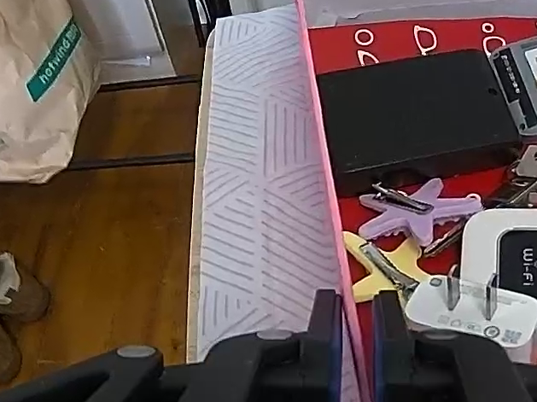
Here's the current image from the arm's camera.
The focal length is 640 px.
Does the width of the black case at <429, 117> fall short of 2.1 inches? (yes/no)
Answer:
no
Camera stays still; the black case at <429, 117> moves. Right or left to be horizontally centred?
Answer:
left
